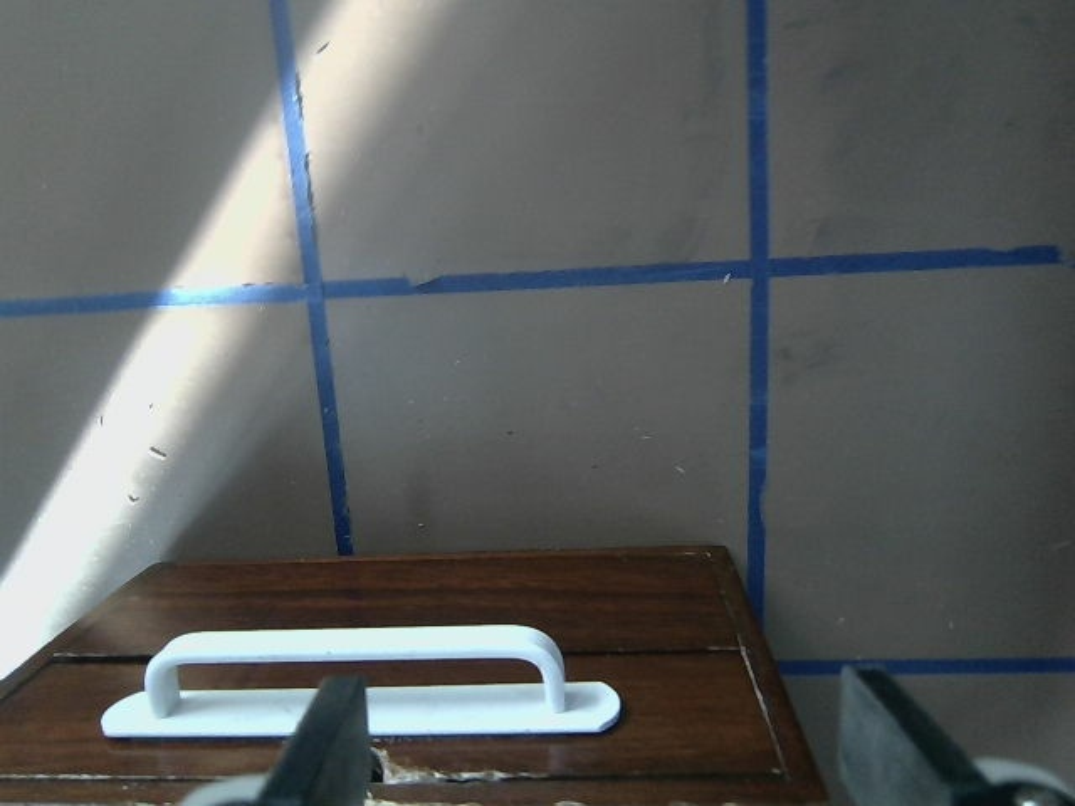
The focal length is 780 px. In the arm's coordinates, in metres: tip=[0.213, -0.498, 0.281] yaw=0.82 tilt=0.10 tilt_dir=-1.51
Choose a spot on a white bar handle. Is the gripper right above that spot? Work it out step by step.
White bar handle: pixel (487, 642)
Spot straight below the gripper: (600, 420)
Error right in the image: about -0.043 m
Error up in the image: about -0.054 m
Image right, in the arm's axes = (cos(yaw), sin(yaw)) = (cos(0.82), sin(0.82)) = (0.682, 0.731)
Image up, in the arm's axes = (-sin(yaw), cos(yaw)) = (-0.731, 0.682)
Move = error right * image right + error up * image up = -0.043 * (0.682, 0.731) + (-0.054) * (-0.731, 0.682) = (0.010, -0.068) m
Target = tip + move = (0.213, -0.498) + (0.010, -0.068) = (0.223, -0.566) m
Length of the move = sqrt(0.010^2 + (-0.068)^2) = 0.069 m
Lined up (within 0.02 m)? 0.069 >= 0.02, so no
